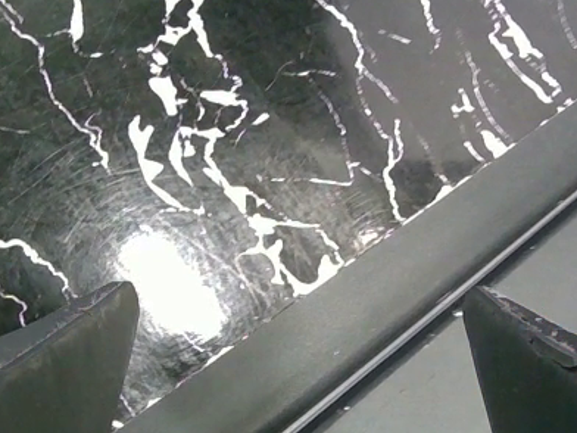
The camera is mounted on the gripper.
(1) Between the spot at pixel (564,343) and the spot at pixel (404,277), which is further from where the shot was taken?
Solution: The spot at pixel (404,277)
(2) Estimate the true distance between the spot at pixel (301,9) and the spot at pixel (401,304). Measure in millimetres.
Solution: 124 mm
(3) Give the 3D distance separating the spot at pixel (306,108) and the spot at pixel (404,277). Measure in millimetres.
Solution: 77 mm
